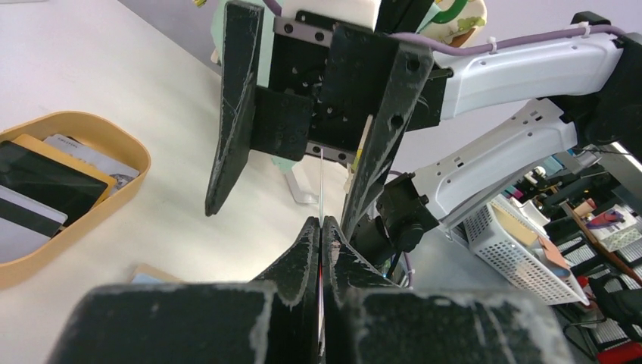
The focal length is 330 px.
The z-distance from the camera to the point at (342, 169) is 70cm.
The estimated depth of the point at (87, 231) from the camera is 30cm.
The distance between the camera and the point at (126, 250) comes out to 31cm.
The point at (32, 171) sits 28cm from the camera.
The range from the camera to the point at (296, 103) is 22cm.
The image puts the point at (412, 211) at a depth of 44cm.
